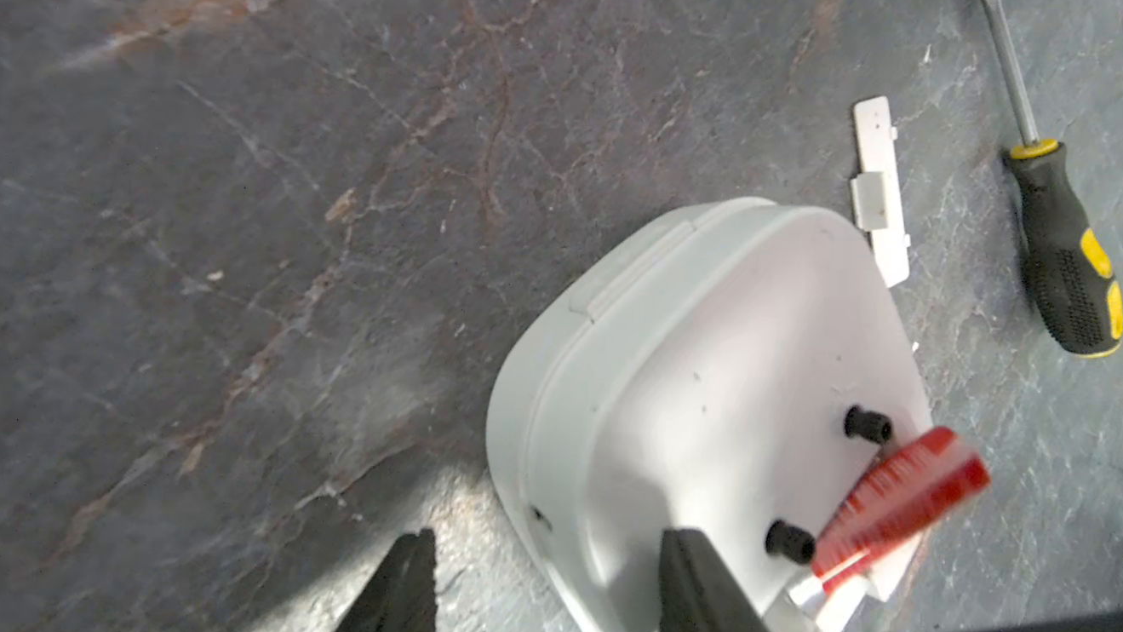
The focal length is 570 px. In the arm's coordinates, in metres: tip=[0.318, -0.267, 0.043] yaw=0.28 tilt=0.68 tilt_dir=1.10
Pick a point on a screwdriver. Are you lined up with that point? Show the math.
Screwdriver: pixel (1066, 259)
Where the gripper would land, going straight down: (468, 501)
Gap right in the image ≈ 0.236 m
Gap up in the image ≈ 0.047 m
Image right, in the arm's axes = (cos(yaw), sin(yaw)) = (cos(0.28), sin(0.28)) = (0.961, 0.276)
Image up, in the arm's axes = (-sin(yaw), cos(yaw)) = (-0.276, 0.961)
Move = gap right · image right + gap up · image up = 0.236 · (0.961, 0.276) + 0.047 · (-0.276, 0.961) = (0.214, 0.110) m
Goal = tip + move = (0.318, -0.267) + (0.214, 0.110) = (0.532, -0.157) m
Distance to move = √(0.214² + 0.110²) = 0.241 m
Lined up (within 0.02 m)? 0.241 ≥ 0.02, so no
